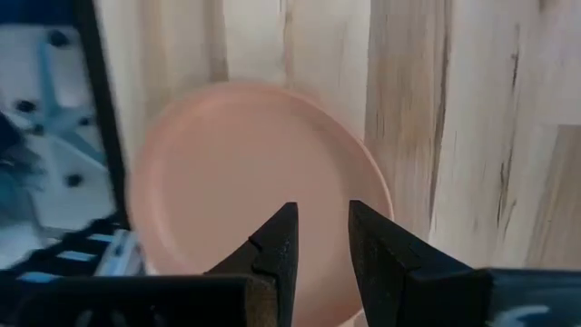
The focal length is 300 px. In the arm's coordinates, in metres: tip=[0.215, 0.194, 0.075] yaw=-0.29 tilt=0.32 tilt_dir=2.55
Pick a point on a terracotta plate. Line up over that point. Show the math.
Terracotta plate: at (246, 183)
Going straight down, the gripper lands at: (352, 161)
Error right in the picture ≈ -0.074 m
Error up in the picture ≈ -0.021 m
Picture right, in the arm's axes = (cos(yaw), sin(yaw)) = (cos(-0.29), sin(-0.29)) = (0.958, -0.286)
Picture up, in the arm's axes = (-sin(yaw), cos(yaw)) = (0.286, 0.958)
Move = error right * picture right + error up * picture up = -0.074 * (0.958, -0.286) + (-0.021) * (0.286, 0.958) = (-0.077, 0.001) m
Goal = tip + move = (0.215, 0.194) + (-0.077, 0.001) = (0.138, 0.195) m
Distance to move = sqrt((-0.077)^2 + 0.001^2) = 0.077 m
Lined up to begin with (within 0.02 m)? 0.077 >= 0.02, so no
